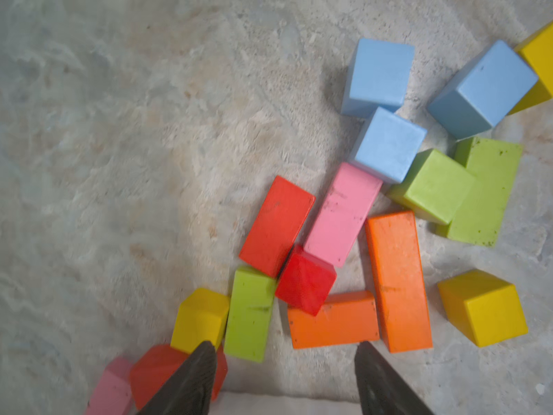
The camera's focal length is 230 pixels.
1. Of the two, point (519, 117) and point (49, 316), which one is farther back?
point (49, 316)
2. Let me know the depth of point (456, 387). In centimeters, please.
16 centimeters
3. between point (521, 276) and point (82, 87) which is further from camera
point (82, 87)
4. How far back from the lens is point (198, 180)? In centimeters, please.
17 centimeters
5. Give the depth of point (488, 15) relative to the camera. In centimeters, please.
14 centimeters
